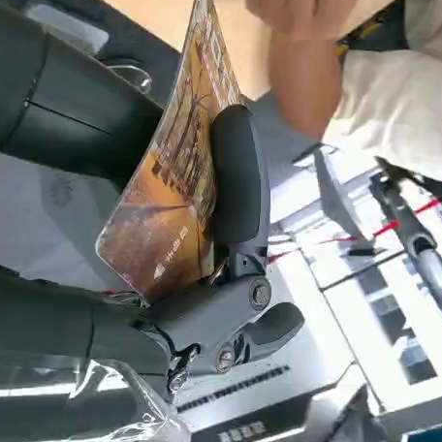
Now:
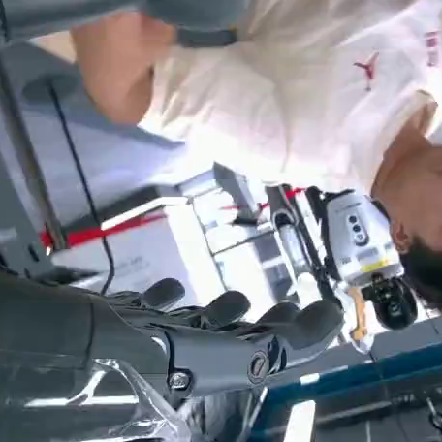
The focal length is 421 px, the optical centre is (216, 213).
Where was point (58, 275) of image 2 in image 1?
hidden
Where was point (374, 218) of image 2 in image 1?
out of view
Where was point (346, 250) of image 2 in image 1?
out of view
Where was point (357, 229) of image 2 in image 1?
out of view
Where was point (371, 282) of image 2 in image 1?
out of view
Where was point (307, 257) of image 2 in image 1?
out of view
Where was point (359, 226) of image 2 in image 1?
out of view
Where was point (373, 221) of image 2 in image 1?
out of view
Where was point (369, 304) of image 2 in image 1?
out of view
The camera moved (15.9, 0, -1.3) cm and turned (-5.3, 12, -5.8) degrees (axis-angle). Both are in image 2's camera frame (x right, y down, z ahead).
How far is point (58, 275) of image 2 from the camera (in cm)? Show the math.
Same point in image 1: hidden, so can't triangulate
Estimated depth: about 110.6 cm
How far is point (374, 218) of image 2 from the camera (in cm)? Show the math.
Same point in image 1: out of view, so can't triangulate
Estimated depth: about 169.1 cm
